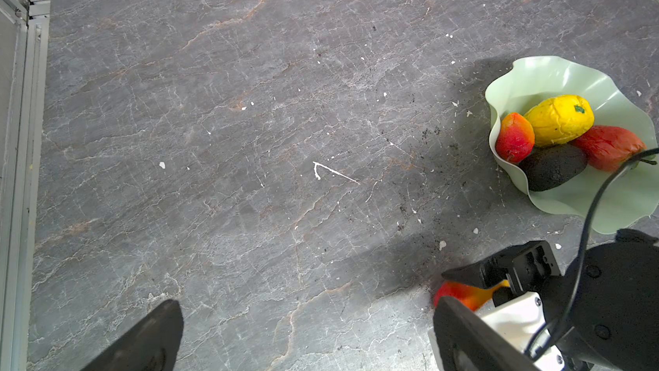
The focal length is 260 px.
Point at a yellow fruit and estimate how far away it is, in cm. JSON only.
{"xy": [561, 117], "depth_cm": 34.4}
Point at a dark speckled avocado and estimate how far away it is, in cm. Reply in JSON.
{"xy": [551, 165], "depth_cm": 34.9}
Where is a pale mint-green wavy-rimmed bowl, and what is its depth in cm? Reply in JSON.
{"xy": [541, 78], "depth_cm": 39.4}
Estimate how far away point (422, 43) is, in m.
0.447
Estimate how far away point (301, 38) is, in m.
0.432
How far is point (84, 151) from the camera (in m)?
0.352
